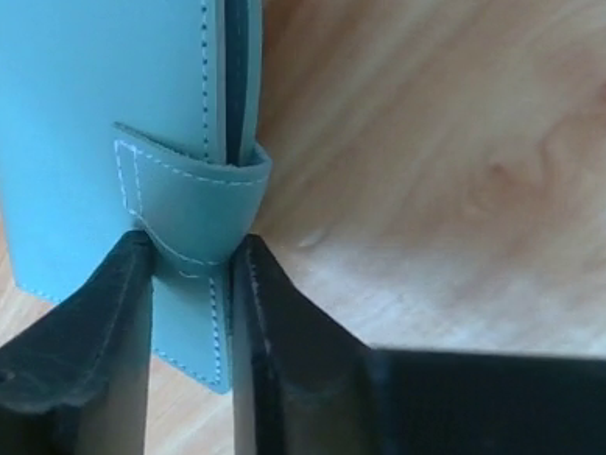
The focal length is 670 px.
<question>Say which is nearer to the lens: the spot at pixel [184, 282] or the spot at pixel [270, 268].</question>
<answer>The spot at pixel [270, 268].</answer>
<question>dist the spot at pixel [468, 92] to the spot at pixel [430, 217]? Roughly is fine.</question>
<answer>1 inch.</answer>
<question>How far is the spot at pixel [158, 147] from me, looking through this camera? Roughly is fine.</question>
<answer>5 inches.</answer>
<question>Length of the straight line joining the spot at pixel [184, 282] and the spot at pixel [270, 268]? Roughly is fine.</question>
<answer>1 inch.</answer>
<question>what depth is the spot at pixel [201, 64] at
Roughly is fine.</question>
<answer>5 inches.</answer>
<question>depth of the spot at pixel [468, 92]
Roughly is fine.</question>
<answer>5 inches.</answer>
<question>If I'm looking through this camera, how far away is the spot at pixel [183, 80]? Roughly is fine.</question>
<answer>5 inches.</answer>
